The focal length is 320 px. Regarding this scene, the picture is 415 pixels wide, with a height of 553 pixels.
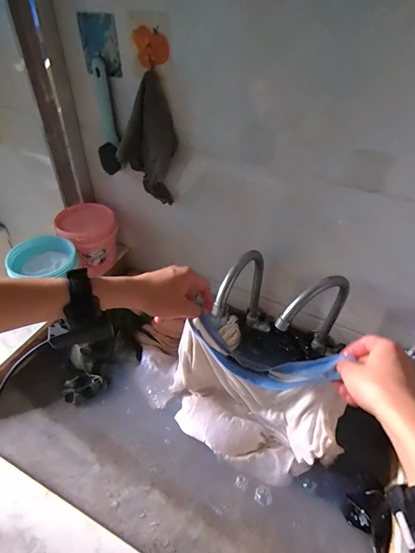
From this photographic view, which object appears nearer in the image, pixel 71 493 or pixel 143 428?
pixel 71 493

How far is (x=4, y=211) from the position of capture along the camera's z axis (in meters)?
1.275

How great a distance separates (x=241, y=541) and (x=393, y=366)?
1.169 feet

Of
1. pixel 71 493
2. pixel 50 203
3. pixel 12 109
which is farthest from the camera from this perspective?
pixel 50 203

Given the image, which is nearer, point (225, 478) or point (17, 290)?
point (17, 290)

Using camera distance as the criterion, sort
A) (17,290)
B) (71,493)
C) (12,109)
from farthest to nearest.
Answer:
1. (12,109)
2. (71,493)
3. (17,290)

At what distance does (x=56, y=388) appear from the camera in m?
0.662

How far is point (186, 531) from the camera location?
0.458 meters

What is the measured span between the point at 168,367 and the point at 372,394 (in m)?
0.457

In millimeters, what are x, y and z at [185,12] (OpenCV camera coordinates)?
(-33, -390, 475)

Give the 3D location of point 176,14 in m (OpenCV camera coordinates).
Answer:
(-0.045, -0.386, 0.476)

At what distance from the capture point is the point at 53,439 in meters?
0.542

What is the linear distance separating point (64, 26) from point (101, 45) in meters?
0.088

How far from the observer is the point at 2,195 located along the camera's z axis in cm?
119.1

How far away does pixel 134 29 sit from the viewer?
483 mm

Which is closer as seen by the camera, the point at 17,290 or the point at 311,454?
the point at 17,290

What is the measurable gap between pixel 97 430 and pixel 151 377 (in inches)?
5.23

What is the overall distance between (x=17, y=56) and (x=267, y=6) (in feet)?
1.817

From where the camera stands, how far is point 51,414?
580mm

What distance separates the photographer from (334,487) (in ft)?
1.768

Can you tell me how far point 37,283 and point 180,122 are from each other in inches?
16.00

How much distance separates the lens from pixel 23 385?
0.636 m

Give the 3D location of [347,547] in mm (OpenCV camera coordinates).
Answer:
(209, 405, 482)
